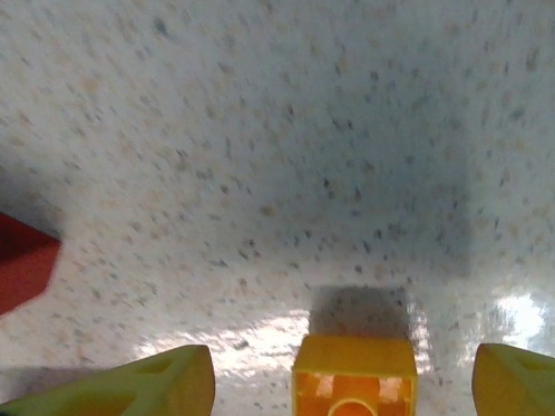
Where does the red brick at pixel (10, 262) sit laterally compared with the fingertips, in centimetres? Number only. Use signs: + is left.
8.9
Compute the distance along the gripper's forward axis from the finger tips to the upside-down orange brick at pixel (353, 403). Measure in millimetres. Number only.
13
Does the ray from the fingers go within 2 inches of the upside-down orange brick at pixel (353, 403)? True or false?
true
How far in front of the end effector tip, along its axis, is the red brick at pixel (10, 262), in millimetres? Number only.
28
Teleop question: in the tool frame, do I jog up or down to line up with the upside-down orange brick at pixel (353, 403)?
down
